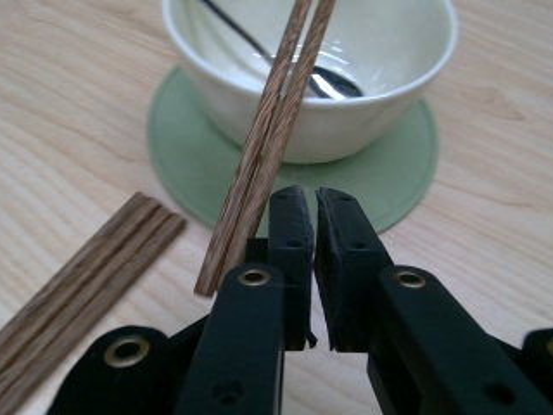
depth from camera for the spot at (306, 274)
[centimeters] ~7.9 centimeters.
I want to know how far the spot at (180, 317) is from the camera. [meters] ~0.155 meters.
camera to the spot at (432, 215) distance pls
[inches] ~7.3 inches.
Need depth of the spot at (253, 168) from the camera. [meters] ~0.106 meters.
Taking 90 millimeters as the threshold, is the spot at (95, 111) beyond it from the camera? Yes.
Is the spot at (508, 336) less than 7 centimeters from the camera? No.
